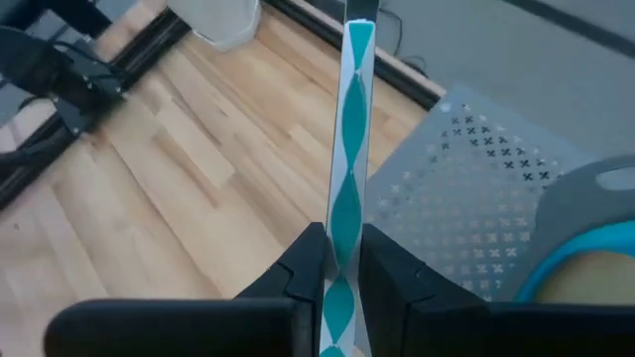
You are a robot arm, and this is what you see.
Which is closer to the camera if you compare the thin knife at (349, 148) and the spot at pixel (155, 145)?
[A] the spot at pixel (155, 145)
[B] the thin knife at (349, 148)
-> B
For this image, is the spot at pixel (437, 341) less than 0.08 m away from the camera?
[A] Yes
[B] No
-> A
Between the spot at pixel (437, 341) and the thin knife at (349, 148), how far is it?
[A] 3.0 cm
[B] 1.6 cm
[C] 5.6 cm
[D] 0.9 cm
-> C
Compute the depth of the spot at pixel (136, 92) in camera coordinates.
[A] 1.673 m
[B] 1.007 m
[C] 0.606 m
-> C
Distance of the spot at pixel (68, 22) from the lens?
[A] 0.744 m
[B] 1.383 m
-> A
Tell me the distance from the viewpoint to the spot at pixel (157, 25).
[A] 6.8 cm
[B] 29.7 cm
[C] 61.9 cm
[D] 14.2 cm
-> C
